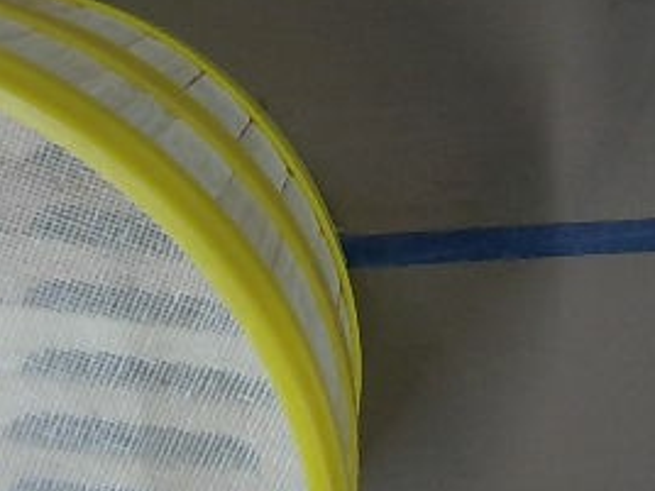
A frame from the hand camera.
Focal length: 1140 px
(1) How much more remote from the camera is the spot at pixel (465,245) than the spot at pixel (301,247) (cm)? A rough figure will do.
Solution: 7 cm
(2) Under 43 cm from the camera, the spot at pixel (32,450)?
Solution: yes
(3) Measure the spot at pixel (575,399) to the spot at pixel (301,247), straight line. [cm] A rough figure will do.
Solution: 12 cm
